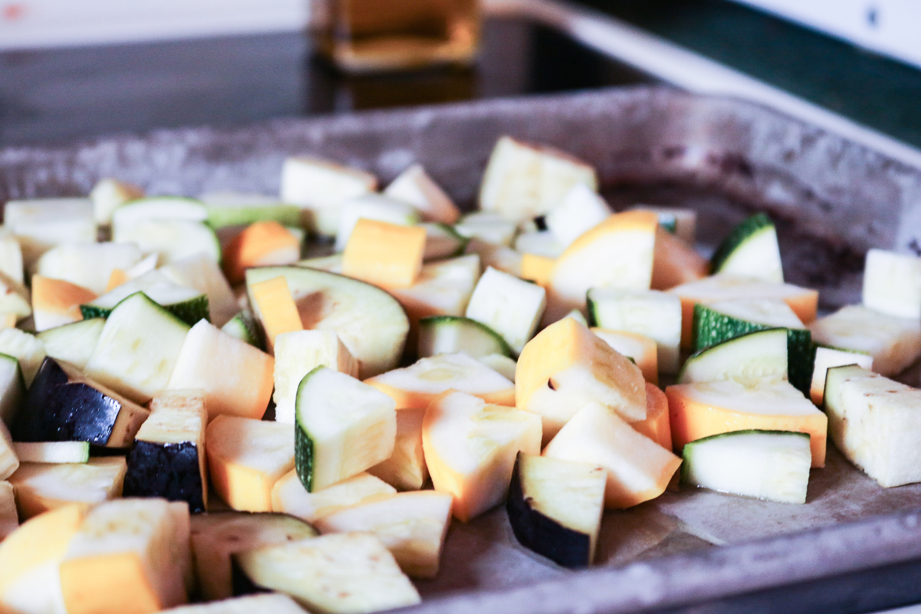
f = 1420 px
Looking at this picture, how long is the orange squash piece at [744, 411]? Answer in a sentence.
The true length of the orange squash piece at [744, 411], not its pixel size, is 3.5 cm.

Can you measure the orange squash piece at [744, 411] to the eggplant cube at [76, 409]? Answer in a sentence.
Measured in 3D, the distance from the orange squash piece at [744, 411] to the eggplant cube at [76, 409] is 14.3 cm.

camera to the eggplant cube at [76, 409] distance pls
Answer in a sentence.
The z-distance from the camera to the eggplant cube at [76, 409] is 29.6 cm.

